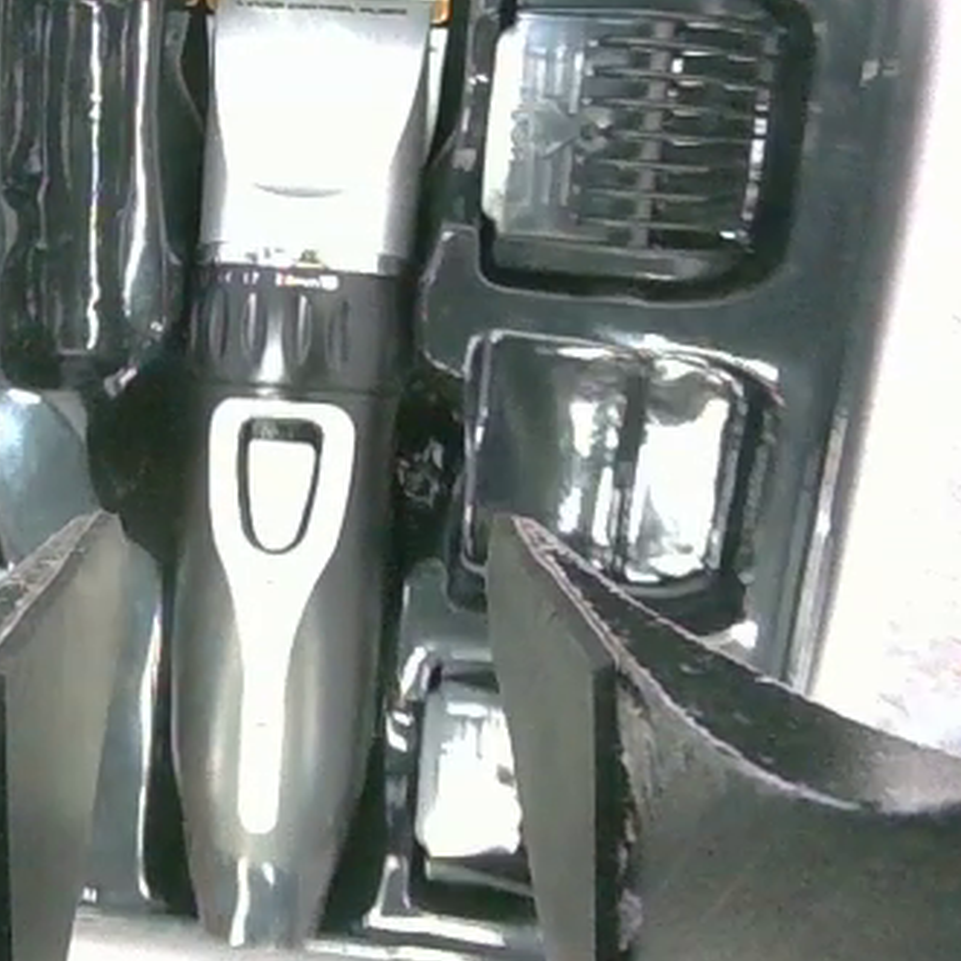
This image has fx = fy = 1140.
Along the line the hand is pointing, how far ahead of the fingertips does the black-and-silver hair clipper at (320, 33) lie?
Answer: roughly 9.0 cm
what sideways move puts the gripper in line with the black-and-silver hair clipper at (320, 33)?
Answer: 0.3 cm right
